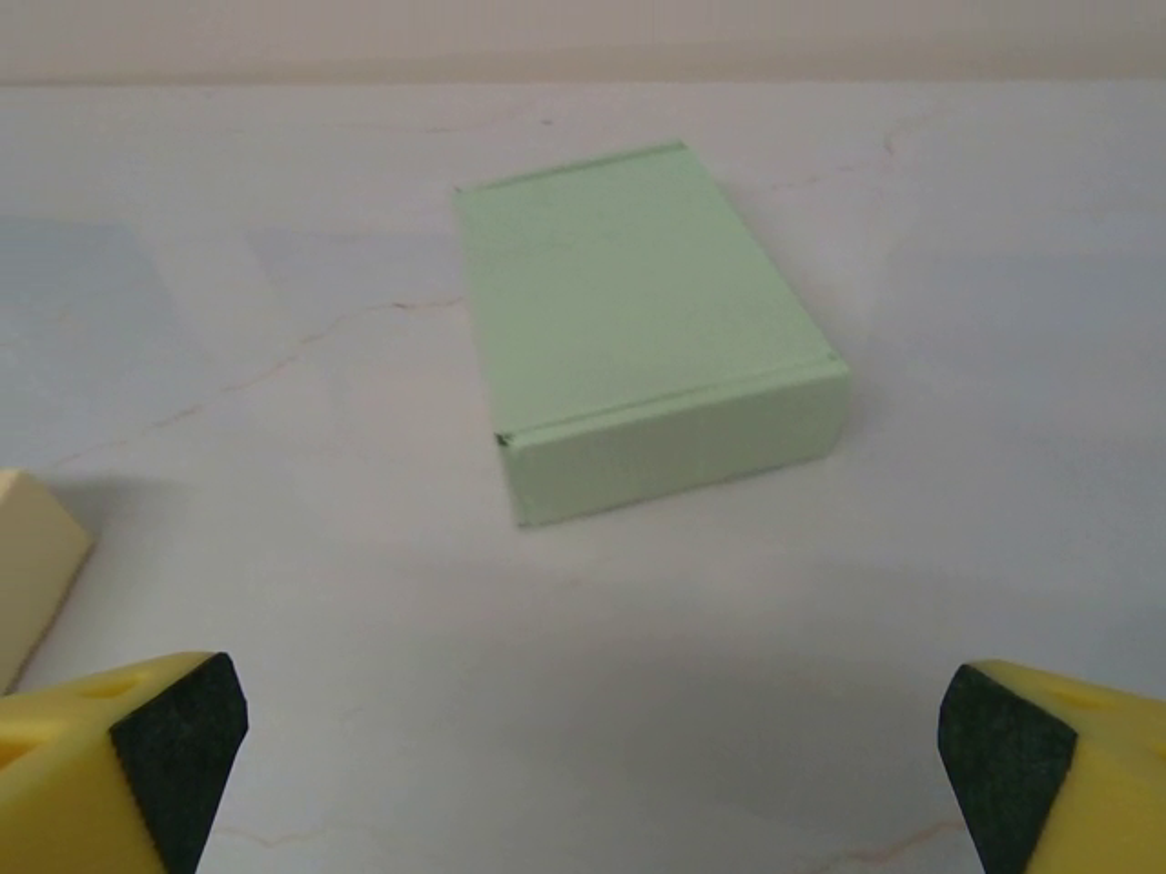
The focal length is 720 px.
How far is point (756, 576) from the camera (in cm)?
21.0
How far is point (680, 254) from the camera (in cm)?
24.9
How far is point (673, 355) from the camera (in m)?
0.22
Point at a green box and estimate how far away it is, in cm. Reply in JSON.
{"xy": [658, 365], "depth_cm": 21.4}
